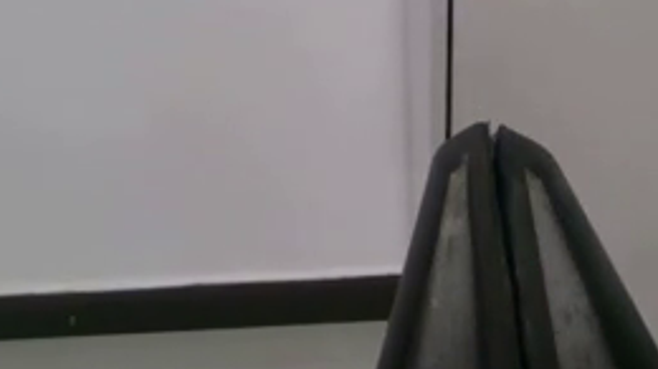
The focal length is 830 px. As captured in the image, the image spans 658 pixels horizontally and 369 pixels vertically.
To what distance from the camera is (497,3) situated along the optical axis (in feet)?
1.219

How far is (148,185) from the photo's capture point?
2.461ft

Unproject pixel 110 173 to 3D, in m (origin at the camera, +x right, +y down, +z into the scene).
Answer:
(-0.187, -0.010, 0.742)

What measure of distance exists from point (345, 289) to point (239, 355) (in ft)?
0.407

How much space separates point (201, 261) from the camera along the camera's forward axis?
0.807 m

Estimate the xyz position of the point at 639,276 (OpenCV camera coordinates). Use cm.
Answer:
(19.4, 5.8, 49.7)

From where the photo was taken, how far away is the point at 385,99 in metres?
0.689

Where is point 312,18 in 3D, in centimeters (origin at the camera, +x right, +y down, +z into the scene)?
(-1.1, -12.8, 64.6)

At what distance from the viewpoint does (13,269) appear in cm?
81.2

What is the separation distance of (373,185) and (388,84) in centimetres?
10.9

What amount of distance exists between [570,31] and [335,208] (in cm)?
41.1

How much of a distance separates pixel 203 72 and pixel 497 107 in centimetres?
32.9

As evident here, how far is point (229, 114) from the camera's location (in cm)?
70.3

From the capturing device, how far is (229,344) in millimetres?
843

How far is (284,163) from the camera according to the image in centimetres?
73.3

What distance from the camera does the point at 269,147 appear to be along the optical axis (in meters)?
0.724

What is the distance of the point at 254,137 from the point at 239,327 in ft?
0.763
